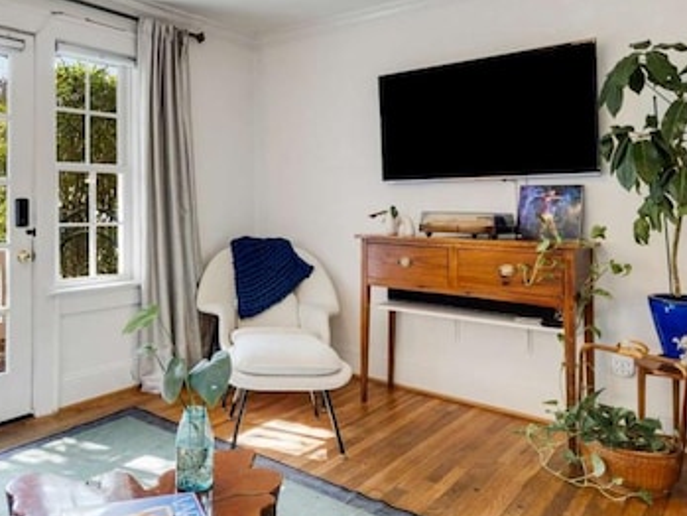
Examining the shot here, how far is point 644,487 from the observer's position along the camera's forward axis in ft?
8.63

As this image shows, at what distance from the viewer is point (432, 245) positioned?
3240 mm

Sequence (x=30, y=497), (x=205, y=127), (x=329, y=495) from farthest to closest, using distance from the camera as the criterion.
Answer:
(x=205, y=127), (x=329, y=495), (x=30, y=497)

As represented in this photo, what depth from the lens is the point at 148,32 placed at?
3.33m

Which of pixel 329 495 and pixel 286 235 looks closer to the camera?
pixel 329 495

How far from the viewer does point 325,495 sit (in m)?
2.44

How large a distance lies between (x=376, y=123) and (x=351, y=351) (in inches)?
58.8

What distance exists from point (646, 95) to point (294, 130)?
206cm

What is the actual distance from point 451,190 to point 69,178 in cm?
220

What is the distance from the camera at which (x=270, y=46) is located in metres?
4.16

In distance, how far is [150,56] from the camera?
132 inches

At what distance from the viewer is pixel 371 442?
2993 mm

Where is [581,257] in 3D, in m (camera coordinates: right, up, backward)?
(1.08, 0.02, -3.04)

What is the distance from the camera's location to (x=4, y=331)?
2.83 meters

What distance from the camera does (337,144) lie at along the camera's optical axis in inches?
156

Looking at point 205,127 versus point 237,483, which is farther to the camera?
point 205,127

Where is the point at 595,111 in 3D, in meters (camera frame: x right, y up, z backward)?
(1.20, 0.73, -3.12)

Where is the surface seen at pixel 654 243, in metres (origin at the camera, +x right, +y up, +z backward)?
(1.43, 0.09, -3.12)

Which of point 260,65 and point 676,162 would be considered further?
point 260,65

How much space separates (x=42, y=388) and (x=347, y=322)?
6.34 ft

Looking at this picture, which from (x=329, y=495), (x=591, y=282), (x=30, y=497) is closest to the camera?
(x=30, y=497)

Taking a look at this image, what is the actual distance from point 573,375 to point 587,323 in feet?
1.18

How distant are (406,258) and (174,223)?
4.55ft
